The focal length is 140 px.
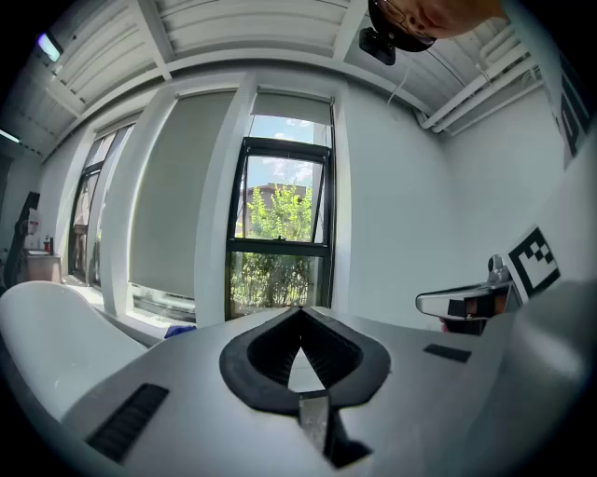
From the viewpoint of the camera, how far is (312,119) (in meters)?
1.04

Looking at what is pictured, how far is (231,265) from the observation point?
101.6cm

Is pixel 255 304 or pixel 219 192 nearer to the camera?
pixel 219 192

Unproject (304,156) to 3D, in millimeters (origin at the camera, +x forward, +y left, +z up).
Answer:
(1087, -37, 689)

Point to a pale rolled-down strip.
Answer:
(292, 105)

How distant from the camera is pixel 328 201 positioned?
1058mm

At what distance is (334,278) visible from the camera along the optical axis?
0.98 m

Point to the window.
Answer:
(279, 233)

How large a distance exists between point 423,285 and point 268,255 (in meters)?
1.26

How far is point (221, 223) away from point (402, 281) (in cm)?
125.6

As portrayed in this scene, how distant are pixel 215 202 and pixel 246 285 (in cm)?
66.4

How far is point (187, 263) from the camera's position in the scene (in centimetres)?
77.0

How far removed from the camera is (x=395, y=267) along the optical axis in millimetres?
833

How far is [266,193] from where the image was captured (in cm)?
118.1

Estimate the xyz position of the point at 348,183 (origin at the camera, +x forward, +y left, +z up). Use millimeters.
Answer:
(849, -310, 348)

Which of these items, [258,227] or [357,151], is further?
[258,227]

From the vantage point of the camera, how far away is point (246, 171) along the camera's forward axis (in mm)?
1112

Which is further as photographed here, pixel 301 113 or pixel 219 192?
pixel 301 113

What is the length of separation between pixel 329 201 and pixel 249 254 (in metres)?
0.74
